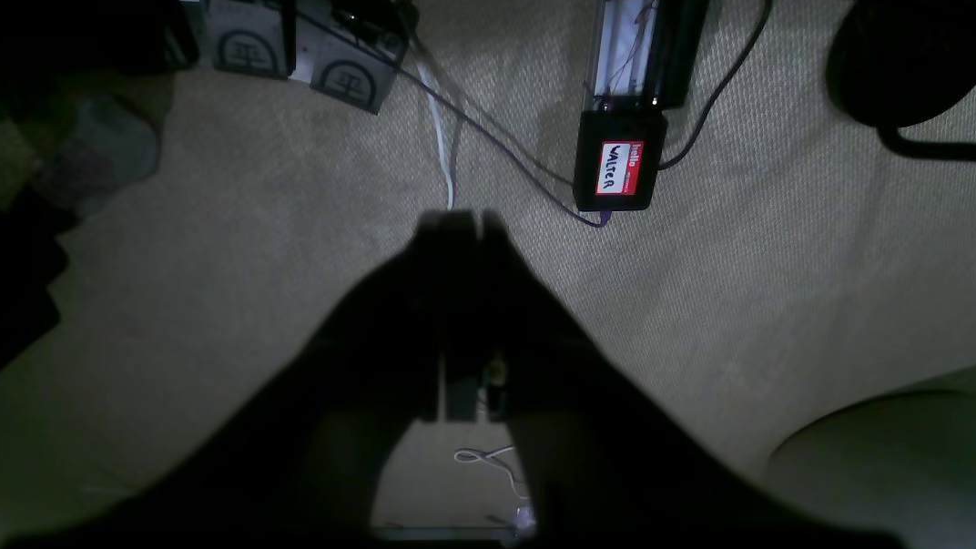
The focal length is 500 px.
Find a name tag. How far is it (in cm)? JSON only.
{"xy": [620, 161], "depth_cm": 63.7}
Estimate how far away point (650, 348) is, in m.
0.917
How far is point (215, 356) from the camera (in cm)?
93.6
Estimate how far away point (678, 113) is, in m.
0.643
